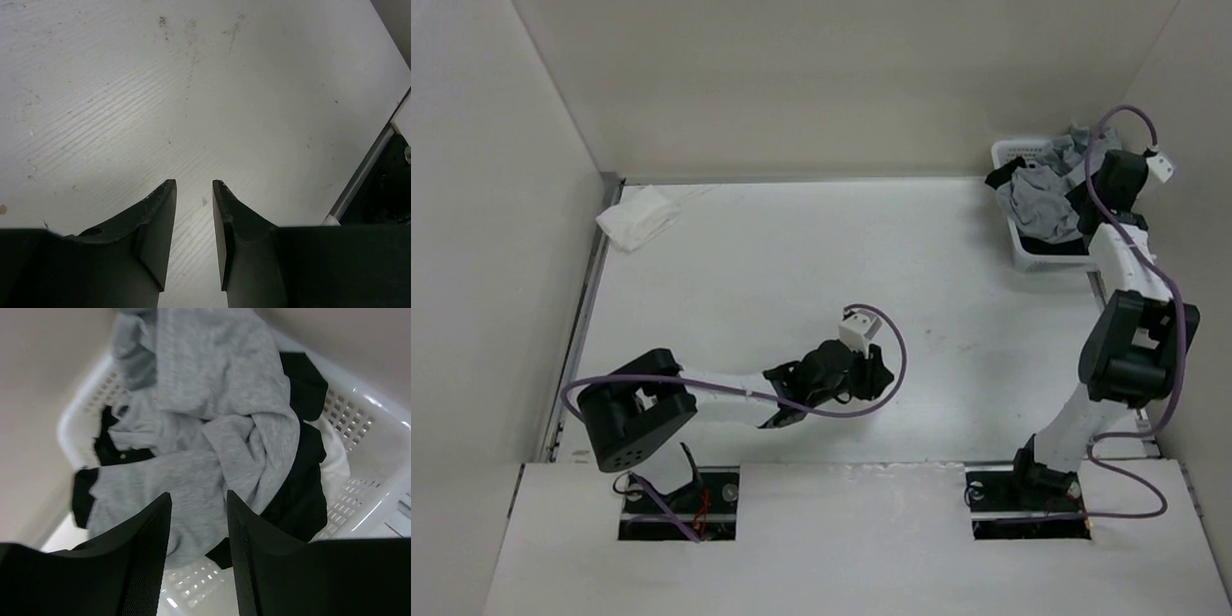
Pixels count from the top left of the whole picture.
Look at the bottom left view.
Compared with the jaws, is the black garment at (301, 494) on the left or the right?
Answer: right
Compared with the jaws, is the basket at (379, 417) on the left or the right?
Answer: right
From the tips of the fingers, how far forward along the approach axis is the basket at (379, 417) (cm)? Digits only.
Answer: 7.7
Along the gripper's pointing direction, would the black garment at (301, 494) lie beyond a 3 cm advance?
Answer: Yes.
